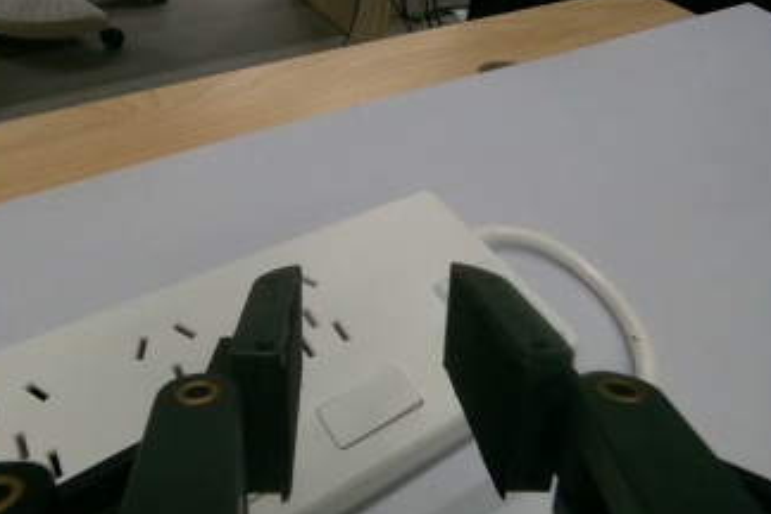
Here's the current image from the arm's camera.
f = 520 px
Question: Suppose the strip was accidentally set down in the rectangular switch's spot. To return it, should it go right or left in this view?
Answer: left

Question: If a robot asked for the item further right, in the camera's view, chose wrongly, which did it take, the strip or the rectangular switch?
Answer: the strip

